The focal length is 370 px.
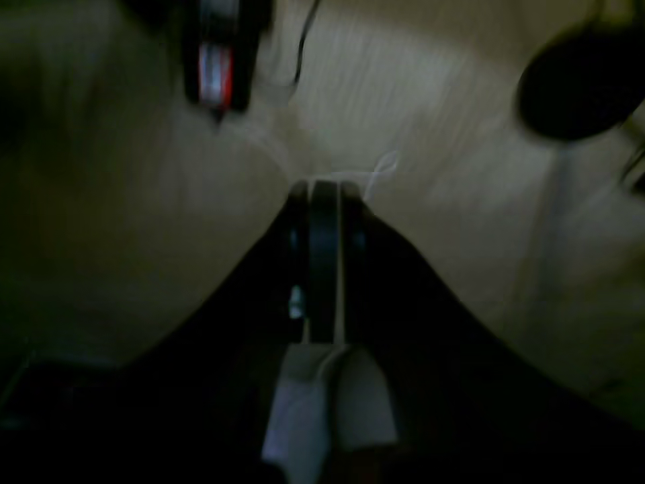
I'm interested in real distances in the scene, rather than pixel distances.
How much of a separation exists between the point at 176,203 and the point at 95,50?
0.116 meters

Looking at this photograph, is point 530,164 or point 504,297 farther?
point 504,297

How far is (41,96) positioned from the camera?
256 millimetres

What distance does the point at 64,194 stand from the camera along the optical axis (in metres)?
0.304

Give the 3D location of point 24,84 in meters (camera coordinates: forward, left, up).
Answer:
(0.252, 0.201, 0.106)

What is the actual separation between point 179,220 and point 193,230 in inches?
0.58

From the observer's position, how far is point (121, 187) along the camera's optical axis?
0.298 metres

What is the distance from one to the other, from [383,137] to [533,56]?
108 millimetres

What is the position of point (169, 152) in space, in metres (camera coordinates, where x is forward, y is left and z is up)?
(0.279, 0.114, 0.067)

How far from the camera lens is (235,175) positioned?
0.290 meters

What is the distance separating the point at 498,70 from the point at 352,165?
116 millimetres

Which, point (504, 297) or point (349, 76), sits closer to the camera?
point (349, 76)

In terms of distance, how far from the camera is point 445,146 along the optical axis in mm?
272

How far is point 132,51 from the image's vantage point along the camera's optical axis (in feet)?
0.778

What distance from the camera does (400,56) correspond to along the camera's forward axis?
234mm

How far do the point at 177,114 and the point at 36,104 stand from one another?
0.097 m

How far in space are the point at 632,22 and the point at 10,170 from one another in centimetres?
44.8

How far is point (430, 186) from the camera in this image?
29.2cm

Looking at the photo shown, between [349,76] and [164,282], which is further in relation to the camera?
[164,282]

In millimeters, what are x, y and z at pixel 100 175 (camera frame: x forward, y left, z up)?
(292, 174, 52)

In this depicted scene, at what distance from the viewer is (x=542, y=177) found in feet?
0.936
